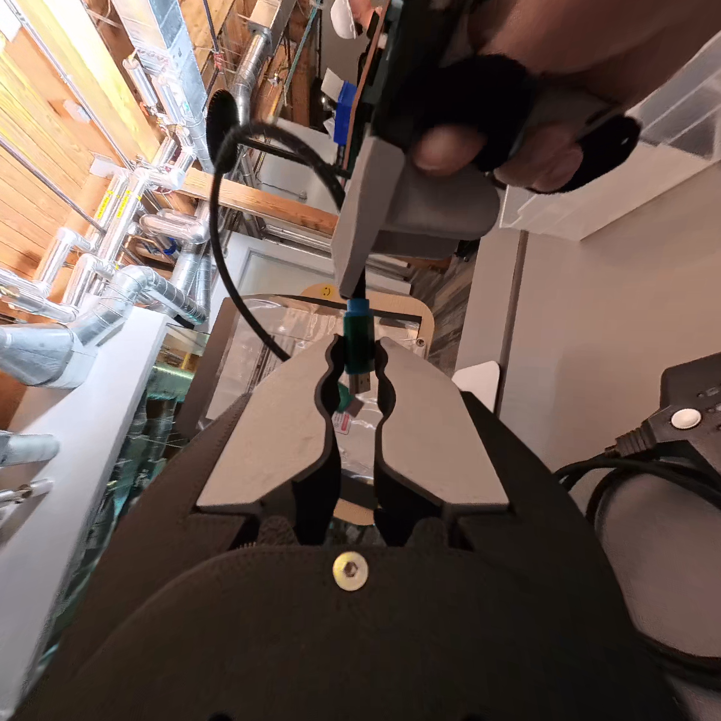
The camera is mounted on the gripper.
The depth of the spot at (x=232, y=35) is 3.76 metres.
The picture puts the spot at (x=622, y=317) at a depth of 0.29 metres.
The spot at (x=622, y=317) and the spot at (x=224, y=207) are 3.78 metres apart.
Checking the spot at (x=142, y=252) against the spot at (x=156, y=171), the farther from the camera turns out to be the spot at (x=142, y=252).
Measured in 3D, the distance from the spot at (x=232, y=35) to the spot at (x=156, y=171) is 2.74 metres.
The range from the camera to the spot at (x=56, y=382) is 2.21 metres.
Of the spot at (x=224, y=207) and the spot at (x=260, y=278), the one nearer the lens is the spot at (x=224, y=207).
